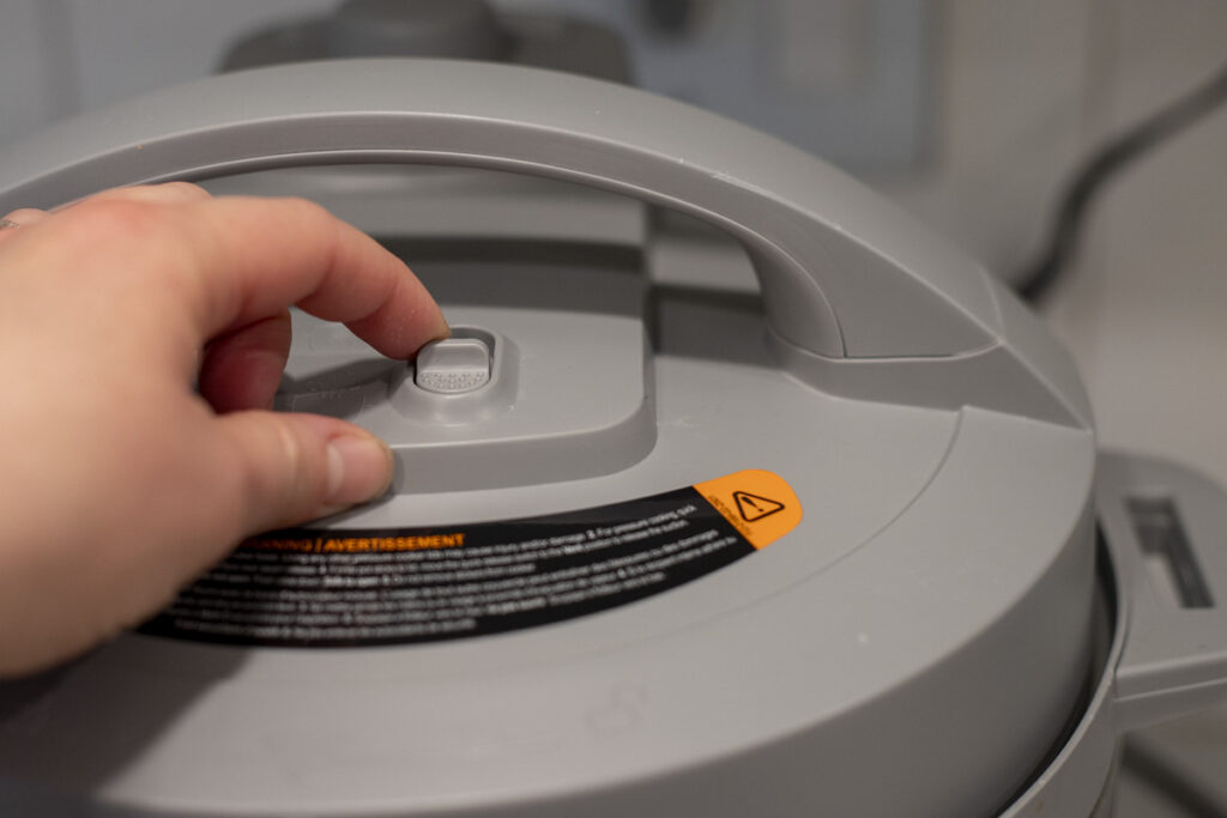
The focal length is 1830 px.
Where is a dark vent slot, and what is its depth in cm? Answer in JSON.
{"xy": [1168, 552], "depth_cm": 41.0}
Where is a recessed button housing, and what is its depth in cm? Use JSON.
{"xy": [453, 365], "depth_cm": 35.4}
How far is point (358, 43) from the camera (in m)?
0.460
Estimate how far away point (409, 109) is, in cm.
34.8
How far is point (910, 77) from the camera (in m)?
0.523
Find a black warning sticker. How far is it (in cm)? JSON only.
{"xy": [473, 568], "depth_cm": 32.5}
